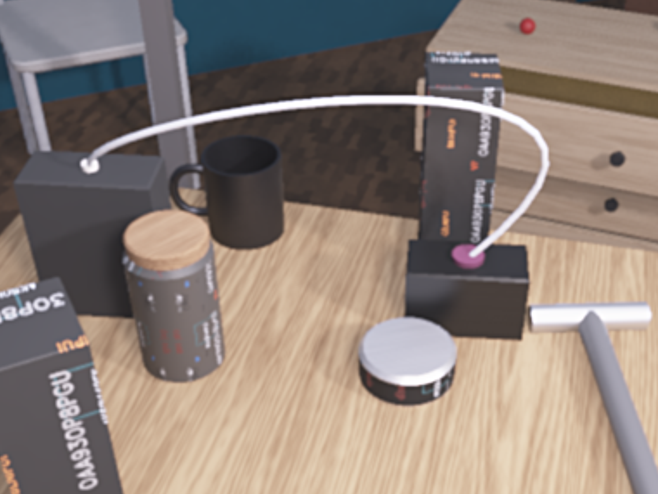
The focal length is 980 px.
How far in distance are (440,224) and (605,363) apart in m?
0.202

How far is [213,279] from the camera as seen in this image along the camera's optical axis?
821 millimetres

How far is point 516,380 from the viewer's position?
0.853 m

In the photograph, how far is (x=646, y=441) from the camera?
762mm

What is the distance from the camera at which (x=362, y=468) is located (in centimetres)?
77.6

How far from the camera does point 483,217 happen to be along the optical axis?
915 mm

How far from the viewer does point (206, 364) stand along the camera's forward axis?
85.2 centimetres

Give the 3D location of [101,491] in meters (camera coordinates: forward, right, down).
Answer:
(0.675, -0.155, 0.167)

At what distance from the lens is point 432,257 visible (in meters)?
0.882

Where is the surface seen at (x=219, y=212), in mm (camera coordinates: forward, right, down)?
(999, -110, -34)

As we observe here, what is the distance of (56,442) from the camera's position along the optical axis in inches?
24.96

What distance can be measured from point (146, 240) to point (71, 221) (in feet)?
0.355
